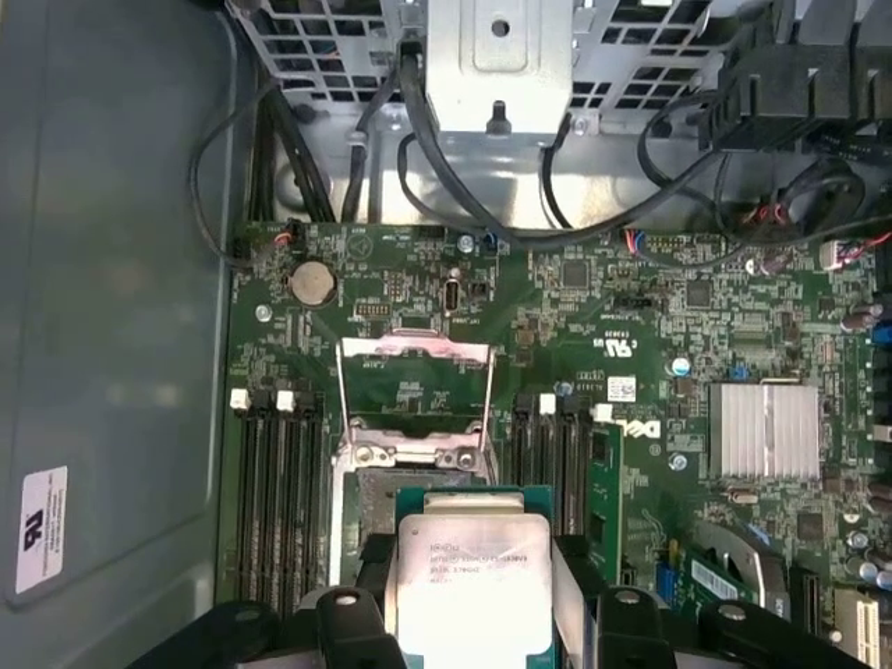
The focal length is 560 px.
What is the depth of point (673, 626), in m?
0.107
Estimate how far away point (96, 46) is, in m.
0.158
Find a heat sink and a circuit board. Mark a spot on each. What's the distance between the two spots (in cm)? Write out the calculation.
Heat sink: at (765, 431), depth ~ 24.5 cm
Circuit board: at (558, 321), depth ~ 25.9 cm
Gap in the image plane ~ 10.3 cm
Depth gap = 25.9 - 24.5 = 1.4 cm
Straight-line distance = sqrt(gap in the image plane**2 + depth gap**2) = sqrt(10.3**2 + 1.4**2) = 10.4 cm
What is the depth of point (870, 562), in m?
0.248
